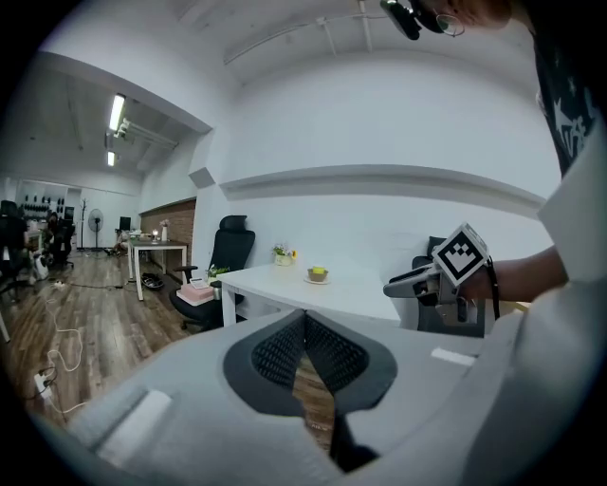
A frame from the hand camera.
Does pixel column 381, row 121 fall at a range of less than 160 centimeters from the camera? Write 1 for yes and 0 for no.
1
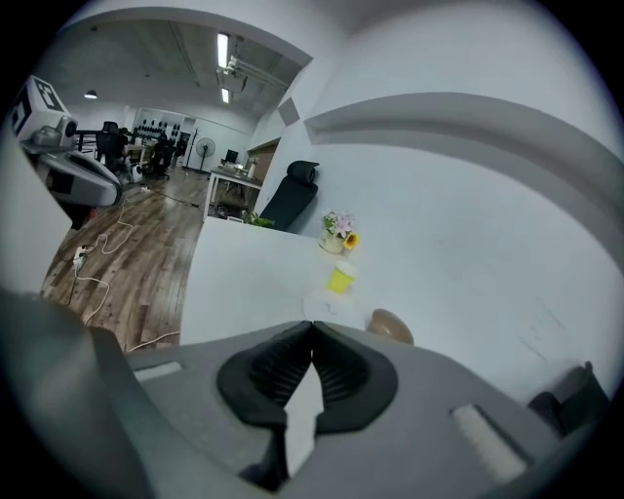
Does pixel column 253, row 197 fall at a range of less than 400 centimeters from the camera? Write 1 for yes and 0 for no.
1
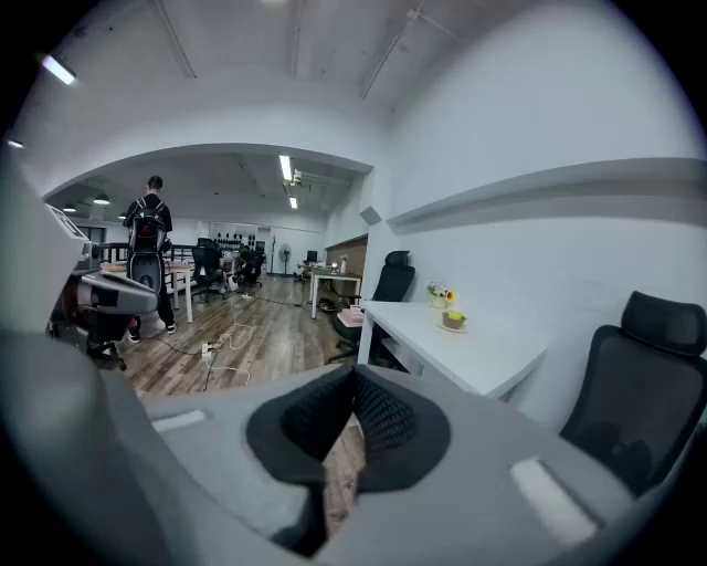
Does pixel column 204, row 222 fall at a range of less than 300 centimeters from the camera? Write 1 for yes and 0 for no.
0
